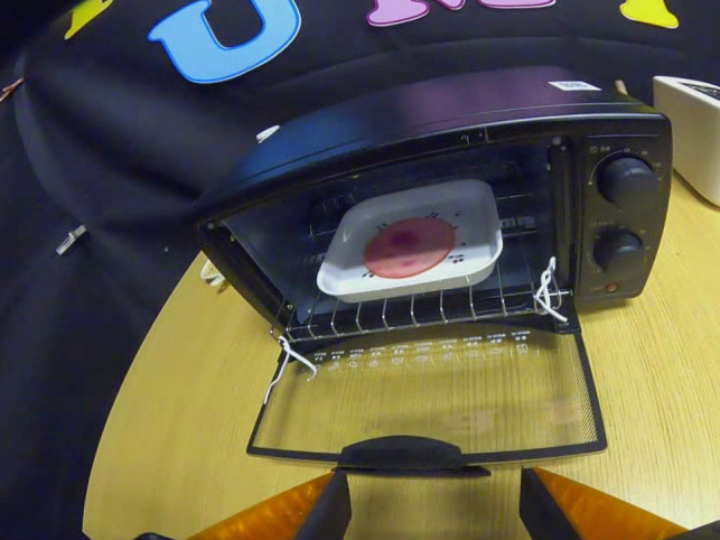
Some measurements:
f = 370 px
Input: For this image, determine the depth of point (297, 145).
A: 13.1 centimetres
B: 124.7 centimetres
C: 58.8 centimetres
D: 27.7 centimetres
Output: D
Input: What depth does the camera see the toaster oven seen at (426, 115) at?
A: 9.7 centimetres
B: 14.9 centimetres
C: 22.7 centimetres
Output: C
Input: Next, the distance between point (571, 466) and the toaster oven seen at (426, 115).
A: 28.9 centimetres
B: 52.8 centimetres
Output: A
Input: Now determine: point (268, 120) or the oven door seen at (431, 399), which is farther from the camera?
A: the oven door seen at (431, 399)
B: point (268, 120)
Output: B
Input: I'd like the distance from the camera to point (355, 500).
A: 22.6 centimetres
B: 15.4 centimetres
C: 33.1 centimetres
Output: A
